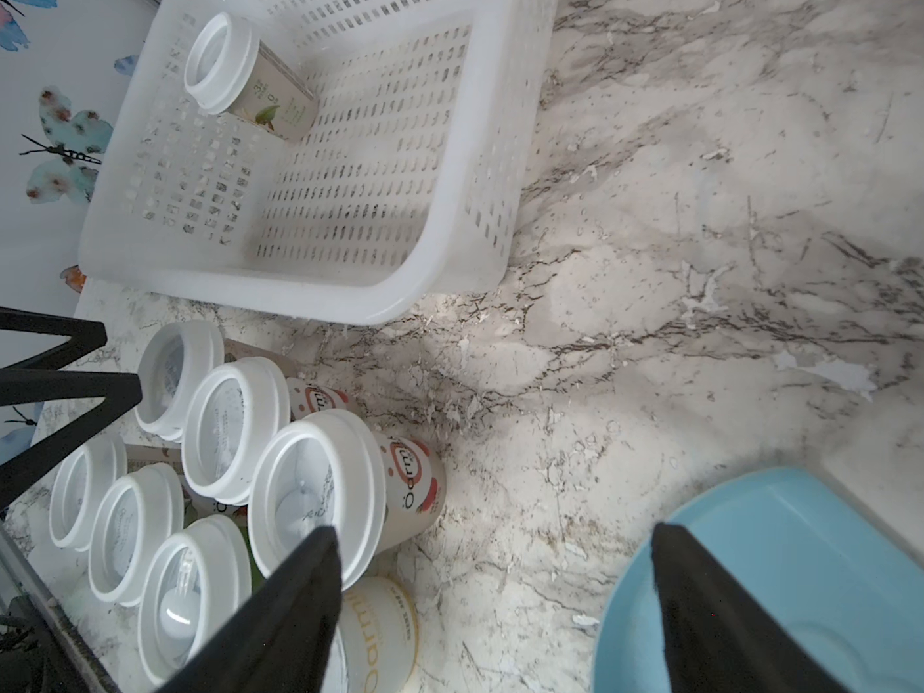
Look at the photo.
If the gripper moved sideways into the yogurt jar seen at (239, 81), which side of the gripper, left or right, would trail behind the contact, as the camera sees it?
right
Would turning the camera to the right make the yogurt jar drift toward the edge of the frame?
yes
